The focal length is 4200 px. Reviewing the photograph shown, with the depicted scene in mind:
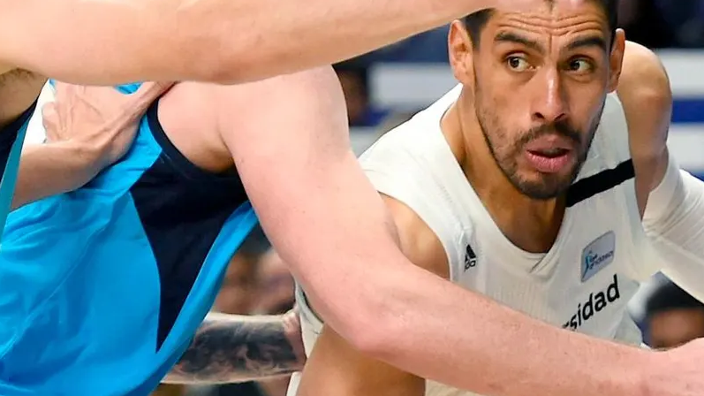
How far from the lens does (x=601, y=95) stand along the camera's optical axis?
7808mm

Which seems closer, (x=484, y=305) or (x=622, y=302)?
(x=484, y=305)

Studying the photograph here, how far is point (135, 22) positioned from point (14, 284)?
1.58m

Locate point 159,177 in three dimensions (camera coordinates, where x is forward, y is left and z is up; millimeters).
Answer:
(7031, 323, 35)

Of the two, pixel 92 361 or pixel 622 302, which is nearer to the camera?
pixel 92 361

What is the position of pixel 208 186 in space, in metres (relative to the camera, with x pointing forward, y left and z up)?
(7.03, 0.24, 0.02)

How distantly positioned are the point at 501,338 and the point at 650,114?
7.43 feet

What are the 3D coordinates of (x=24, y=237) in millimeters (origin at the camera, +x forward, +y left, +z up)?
(7131, 557, -67)

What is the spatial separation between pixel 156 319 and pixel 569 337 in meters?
0.89

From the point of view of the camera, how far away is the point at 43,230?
23.3ft

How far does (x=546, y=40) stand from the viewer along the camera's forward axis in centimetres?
764

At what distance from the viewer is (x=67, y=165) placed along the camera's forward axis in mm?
6965

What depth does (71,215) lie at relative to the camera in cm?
707

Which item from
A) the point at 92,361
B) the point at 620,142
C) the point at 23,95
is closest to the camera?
the point at 23,95

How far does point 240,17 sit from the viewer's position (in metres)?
5.57

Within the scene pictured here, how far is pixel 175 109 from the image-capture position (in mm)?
7020

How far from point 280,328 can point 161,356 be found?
145cm

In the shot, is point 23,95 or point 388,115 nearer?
point 23,95

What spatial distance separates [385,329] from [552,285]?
1795 mm

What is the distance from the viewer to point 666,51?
18337 mm

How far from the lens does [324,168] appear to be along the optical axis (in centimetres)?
648

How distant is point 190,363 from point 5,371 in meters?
1.51

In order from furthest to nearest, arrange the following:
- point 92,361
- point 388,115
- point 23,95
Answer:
point 388,115, point 92,361, point 23,95
